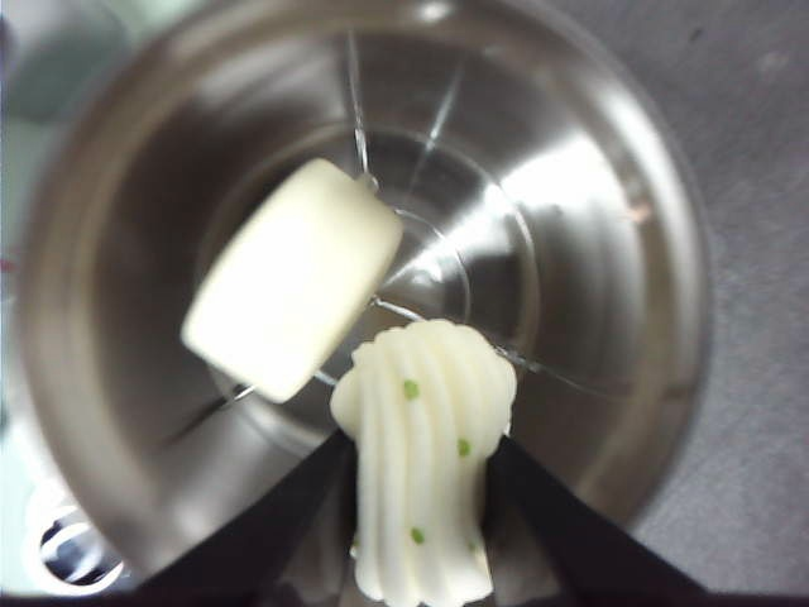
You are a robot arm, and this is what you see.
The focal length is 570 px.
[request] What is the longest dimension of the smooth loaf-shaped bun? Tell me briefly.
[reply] around 6.2 centimeters
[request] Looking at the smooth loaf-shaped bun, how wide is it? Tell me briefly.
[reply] About 3.6 centimeters, judging by the image.
